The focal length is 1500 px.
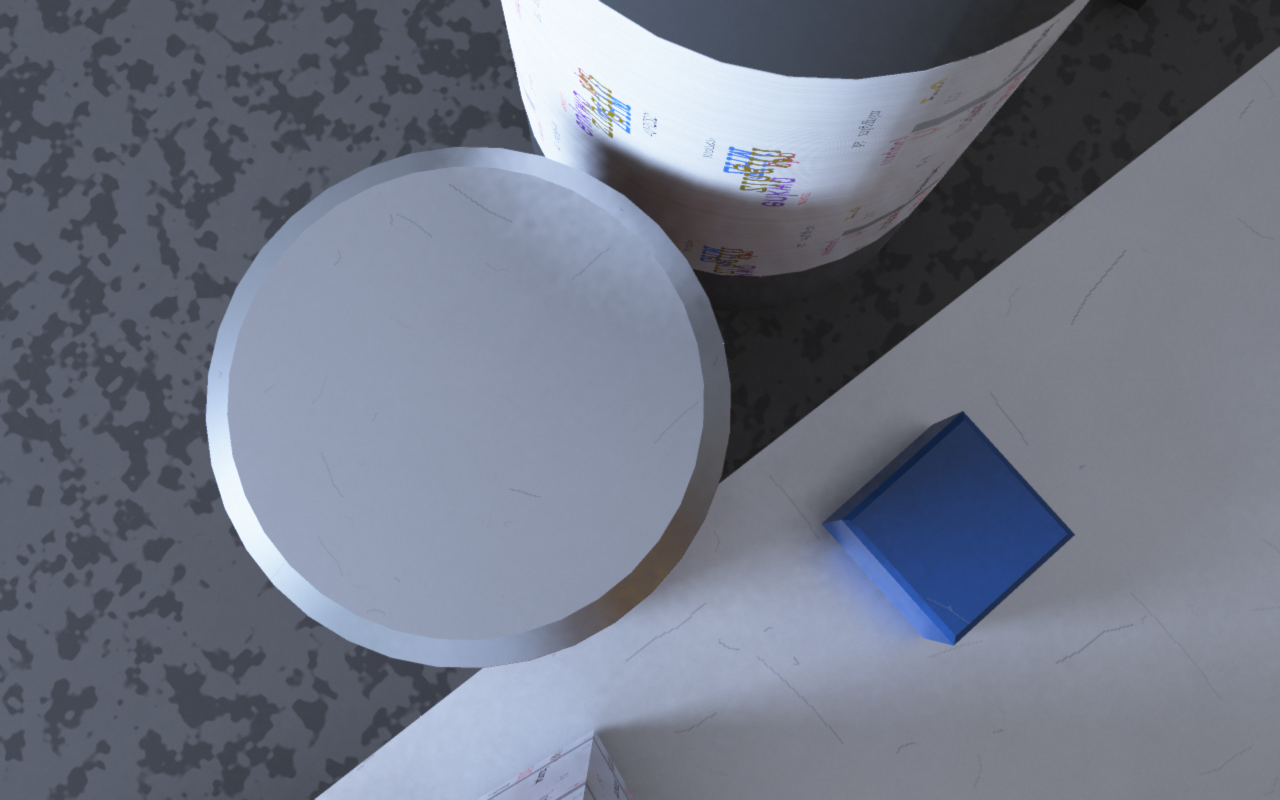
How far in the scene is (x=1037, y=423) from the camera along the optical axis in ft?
1.047

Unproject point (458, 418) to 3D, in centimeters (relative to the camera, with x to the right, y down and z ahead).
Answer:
(-2.5, 0.3, 20.7)

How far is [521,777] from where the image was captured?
30.0 cm

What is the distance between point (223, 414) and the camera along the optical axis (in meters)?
0.208

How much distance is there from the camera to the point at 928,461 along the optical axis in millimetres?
286

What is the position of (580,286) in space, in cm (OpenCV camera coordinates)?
(-0.8, -1.6, 20.9)

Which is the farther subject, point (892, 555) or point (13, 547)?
point (13, 547)

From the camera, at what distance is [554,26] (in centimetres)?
19.1

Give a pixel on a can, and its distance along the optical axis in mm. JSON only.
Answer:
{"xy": [468, 407], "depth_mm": 207}

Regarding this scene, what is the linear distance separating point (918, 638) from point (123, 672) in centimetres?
16.6

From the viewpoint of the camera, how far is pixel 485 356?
20.8 cm

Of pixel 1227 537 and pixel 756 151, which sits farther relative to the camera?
pixel 1227 537

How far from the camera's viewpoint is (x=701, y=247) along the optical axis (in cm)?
26.2

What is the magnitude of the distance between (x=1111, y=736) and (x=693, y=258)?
13.6cm

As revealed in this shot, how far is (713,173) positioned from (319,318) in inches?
2.32

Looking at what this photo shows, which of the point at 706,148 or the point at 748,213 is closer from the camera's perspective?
the point at 706,148

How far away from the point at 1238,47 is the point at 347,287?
219 mm

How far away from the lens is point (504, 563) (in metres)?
0.205
